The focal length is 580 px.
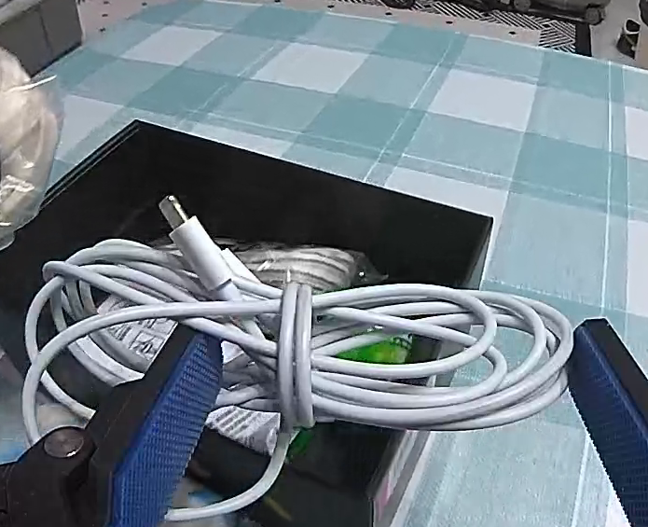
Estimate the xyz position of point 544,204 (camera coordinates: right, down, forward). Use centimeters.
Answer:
(13.1, -3.3, 32.1)

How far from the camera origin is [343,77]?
441 mm

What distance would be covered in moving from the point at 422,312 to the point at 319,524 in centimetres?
8.3

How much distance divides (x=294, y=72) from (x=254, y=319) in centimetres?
36.7

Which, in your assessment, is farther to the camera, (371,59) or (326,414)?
(371,59)

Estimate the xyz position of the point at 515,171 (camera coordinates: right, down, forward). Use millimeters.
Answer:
(121, -57, 345)

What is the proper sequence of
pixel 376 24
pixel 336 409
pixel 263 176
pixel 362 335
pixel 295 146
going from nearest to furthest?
pixel 336 409 → pixel 362 335 → pixel 263 176 → pixel 295 146 → pixel 376 24

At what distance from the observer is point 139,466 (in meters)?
0.08

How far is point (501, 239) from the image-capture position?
0.994ft

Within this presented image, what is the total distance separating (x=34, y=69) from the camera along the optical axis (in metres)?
0.99

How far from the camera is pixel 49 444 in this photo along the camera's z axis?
80 mm

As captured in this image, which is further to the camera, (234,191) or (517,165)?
(517,165)

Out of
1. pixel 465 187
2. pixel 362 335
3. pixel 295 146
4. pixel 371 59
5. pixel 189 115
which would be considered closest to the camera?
pixel 362 335

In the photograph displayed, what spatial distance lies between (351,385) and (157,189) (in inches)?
7.89

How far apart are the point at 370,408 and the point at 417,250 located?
12.8 cm

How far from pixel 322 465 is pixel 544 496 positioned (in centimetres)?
8.7

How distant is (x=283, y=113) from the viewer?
0.40 metres

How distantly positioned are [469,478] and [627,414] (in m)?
0.14

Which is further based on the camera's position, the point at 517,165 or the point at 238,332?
the point at 517,165

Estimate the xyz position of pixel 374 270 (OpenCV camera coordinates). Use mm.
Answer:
(21, 3, 244)

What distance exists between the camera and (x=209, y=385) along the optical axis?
0.12 m

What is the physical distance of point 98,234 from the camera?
0.26 m

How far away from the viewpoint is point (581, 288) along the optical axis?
274 mm
